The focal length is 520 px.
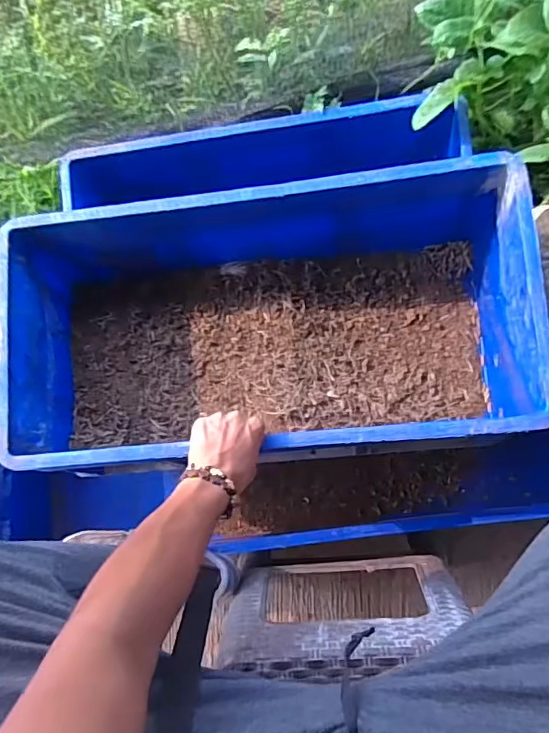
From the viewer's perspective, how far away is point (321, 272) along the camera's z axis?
2.708 feet

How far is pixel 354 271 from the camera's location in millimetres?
830

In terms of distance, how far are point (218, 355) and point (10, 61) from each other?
26.91 inches

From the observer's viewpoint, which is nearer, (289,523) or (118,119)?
(289,523)

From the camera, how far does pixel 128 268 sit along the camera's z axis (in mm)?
833

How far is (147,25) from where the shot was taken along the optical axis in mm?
1002

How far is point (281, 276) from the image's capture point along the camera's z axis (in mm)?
813

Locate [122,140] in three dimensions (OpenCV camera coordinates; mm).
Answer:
(-254, -371, 918)

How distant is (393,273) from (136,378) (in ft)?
1.415

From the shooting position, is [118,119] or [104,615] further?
[118,119]

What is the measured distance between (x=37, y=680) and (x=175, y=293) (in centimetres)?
65.0

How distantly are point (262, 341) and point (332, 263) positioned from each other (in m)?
0.168

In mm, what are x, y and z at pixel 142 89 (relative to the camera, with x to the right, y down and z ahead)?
(-243, -501, 1023)

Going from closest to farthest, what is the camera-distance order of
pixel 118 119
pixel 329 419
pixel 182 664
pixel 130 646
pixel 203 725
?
1. pixel 130 646
2. pixel 203 725
3. pixel 182 664
4. pixel 329 419
5. pixel 118 119

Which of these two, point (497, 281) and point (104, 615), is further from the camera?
point (497, 281)

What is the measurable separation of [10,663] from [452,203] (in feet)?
2.574

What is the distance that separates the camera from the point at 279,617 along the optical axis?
36.07 inches

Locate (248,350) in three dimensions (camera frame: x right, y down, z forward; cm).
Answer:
(-3.9, -2.1, 79.4)

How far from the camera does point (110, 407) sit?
800 mm

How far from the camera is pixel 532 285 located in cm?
60.9

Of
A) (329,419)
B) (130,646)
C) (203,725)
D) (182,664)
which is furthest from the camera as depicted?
(329,419)

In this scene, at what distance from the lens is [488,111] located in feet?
2.933

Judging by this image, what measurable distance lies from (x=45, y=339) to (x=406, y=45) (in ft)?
2.685
